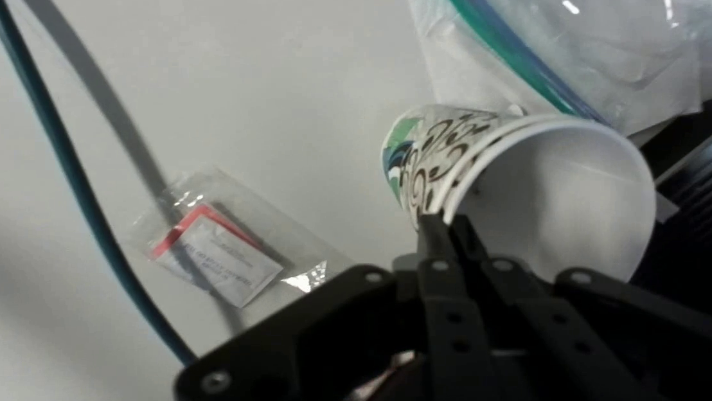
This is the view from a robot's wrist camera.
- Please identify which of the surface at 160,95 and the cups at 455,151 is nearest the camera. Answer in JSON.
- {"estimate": "cups at 455,151"}
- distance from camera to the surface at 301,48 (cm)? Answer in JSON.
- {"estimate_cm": 25.9}
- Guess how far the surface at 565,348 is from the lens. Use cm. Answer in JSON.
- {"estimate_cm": 8.8}
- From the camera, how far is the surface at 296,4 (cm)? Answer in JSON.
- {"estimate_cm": 24.9}
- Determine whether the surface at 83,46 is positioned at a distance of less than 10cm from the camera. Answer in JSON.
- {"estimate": false}
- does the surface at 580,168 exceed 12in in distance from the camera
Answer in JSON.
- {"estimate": false}
